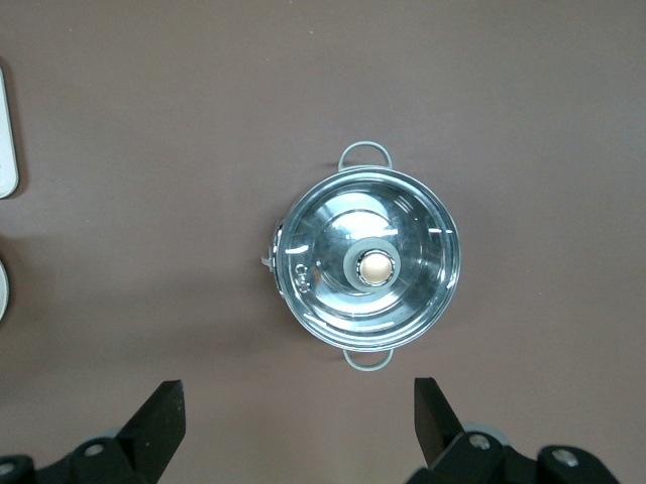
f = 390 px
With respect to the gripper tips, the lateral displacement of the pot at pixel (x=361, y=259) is 0.057 m to the right.
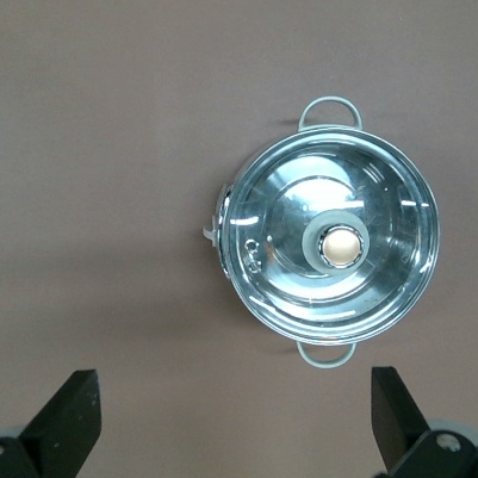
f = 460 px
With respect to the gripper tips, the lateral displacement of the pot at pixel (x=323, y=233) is 0.072 m to the right.
